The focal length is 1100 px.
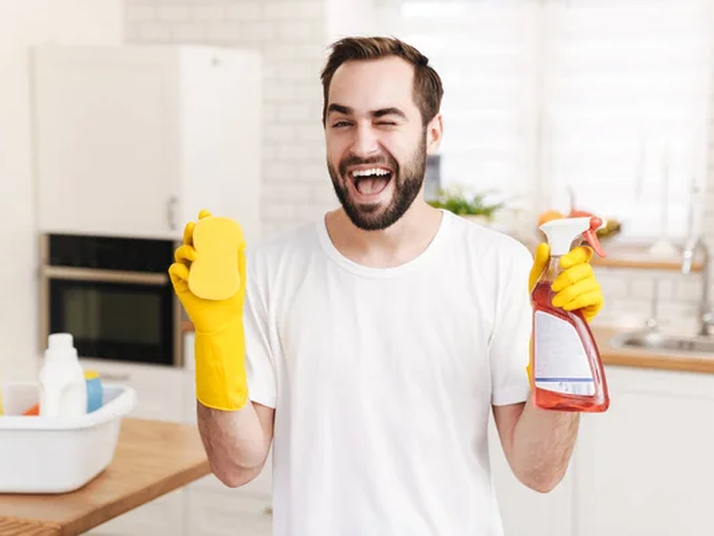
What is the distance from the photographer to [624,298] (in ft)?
14.2

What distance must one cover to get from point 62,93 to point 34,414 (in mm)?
2145

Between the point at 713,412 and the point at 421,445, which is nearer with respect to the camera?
the point at 421,445

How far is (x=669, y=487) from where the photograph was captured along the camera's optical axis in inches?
122

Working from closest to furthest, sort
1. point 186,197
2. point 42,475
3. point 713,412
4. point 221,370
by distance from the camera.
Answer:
point 221,370, point 42,475, point 713,412, point 186,197

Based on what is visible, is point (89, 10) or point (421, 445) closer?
point (421, 445)

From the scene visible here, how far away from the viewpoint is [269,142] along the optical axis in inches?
177

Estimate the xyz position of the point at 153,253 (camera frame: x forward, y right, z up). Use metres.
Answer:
(4.08, -0.75, 0.05)

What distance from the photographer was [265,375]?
1.81m

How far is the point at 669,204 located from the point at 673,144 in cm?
24

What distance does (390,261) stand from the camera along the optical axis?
5.94ft

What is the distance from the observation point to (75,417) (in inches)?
83.9

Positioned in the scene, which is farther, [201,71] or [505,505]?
[201,71]

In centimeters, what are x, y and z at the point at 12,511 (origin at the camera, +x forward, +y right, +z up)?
(204, -64, -45)

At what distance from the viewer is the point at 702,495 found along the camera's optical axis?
305 centimetres

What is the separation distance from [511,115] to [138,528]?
88.0 inches

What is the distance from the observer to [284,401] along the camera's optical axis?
5.93 feet

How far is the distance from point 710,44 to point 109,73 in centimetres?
229

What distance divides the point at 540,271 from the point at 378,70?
42cm

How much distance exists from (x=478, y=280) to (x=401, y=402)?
9.2 inches

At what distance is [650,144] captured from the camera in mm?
4383

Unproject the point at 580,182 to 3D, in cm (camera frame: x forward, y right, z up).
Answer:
(455, 93, 35)

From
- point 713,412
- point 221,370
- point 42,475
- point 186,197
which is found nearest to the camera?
point 221,370
